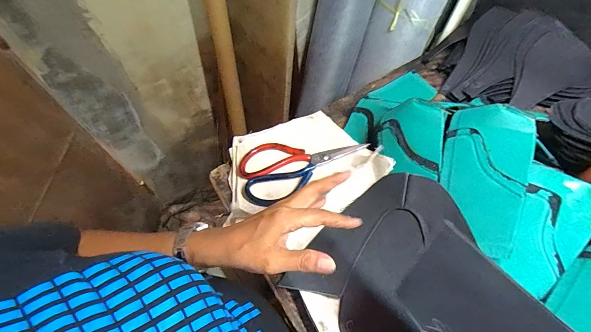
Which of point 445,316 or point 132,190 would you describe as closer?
point 445,316

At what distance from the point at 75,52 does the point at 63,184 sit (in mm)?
324

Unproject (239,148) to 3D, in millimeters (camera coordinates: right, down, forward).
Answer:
(-86, -27, 473)

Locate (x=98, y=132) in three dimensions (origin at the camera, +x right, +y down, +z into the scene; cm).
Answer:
(-57.9, -9.9, 89.6)

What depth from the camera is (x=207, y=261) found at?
30.5 cm

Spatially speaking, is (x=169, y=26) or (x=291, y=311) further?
(x=169, y=26)

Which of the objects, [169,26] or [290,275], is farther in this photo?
[169,26]

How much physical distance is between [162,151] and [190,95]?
0.24m

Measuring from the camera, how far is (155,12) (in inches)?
30.22

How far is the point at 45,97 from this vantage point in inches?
28.91

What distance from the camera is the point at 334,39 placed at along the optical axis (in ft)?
1.89

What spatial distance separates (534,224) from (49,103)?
971 mm

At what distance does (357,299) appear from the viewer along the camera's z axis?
0.35 metres

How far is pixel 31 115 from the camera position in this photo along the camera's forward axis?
2.289ft

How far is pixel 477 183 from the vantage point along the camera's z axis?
338mm

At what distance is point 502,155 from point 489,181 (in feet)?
0.11

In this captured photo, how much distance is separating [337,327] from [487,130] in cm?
28.1

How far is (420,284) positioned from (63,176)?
2.843ft

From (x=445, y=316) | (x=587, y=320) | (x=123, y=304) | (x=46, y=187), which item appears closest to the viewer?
(x=123, y=304)

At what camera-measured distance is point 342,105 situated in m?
0.54

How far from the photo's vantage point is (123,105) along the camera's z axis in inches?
34.73

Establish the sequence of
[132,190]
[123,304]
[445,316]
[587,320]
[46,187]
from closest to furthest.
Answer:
[123,304], [445,316], [587,320], [46,187], [132,190]

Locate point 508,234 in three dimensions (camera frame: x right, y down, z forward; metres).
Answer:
(0.211, 0.069, 0.303)
